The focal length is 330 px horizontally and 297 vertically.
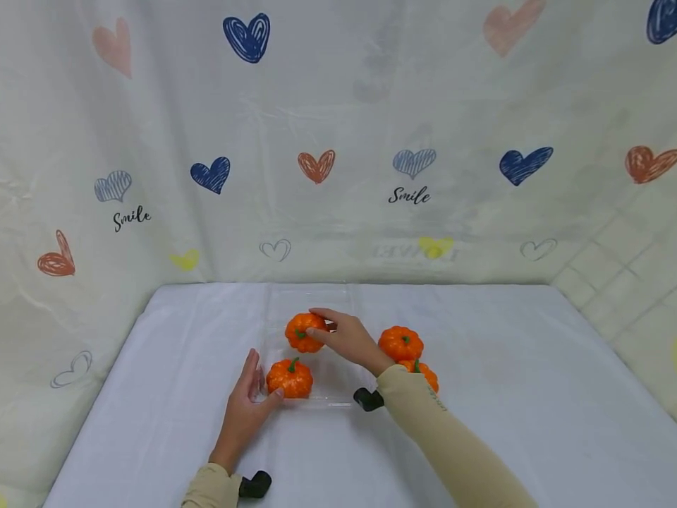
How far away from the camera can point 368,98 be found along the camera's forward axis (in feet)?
1.986

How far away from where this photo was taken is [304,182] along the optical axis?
27.56 inches

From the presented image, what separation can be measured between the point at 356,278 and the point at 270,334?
0.303 m

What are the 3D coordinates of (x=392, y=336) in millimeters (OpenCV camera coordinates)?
(105, 182, 682)

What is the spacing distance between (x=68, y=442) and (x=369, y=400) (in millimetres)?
552

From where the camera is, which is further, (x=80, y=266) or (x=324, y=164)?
(x=324, y=164)

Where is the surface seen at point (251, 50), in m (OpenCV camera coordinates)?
(-0.141, -0.368, 0.524)

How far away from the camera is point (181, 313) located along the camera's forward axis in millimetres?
752

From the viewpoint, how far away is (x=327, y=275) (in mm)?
894

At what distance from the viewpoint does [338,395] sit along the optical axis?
2.030ft

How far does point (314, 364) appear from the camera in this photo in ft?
2.146

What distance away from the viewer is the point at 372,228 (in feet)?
2.635

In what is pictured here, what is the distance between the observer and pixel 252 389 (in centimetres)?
56.0

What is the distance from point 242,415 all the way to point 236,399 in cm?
3.3

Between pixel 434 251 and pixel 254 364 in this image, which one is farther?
pixel 434 251

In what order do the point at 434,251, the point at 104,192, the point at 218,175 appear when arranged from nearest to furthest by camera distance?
the point at 104,192 → the point at 218,175 → the point at 434,251

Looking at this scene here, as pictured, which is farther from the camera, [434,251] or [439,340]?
[434,251]

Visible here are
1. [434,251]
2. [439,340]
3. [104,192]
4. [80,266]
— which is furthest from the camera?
[434,251]

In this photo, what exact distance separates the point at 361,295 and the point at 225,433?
1.480ft

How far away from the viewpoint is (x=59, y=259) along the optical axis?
42.3 centimetres

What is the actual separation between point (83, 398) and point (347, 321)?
21.02 inches

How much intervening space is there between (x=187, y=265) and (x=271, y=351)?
0.318 m

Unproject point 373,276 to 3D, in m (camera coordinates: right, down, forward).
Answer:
(0.091, 0.067, 0.905)
